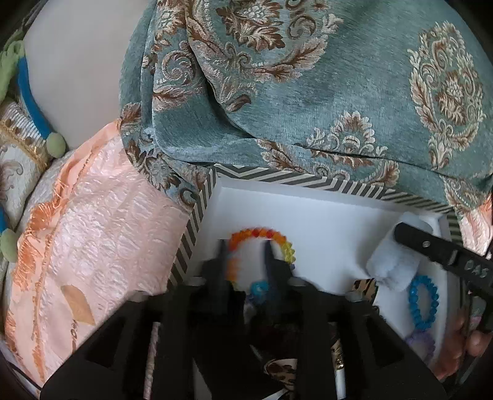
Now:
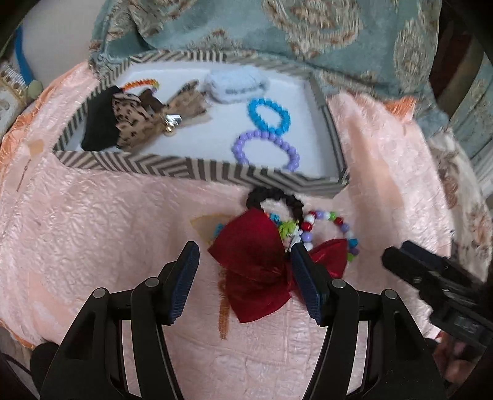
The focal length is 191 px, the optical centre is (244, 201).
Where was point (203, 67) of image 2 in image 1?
[349, 203]
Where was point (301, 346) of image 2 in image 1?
out of view
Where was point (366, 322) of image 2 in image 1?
out of view
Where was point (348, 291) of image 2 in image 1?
on the gripper
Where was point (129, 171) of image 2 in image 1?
out of view
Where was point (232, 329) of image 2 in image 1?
out of view
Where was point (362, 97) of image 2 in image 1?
[473, 215]
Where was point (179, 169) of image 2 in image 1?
out of view
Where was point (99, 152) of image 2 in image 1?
out of view
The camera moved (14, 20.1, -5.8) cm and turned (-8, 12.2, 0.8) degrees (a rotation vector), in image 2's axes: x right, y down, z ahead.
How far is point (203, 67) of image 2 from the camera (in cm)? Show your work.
Same point in image 1: (349, 203)
Lens distortion: too large to triangulate
Estimated depth ≈ 25.9 cm
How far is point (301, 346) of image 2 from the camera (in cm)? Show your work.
Same point in image 1: out of view, so can't triangulate
Estimated depth ≈ 11.8 cm
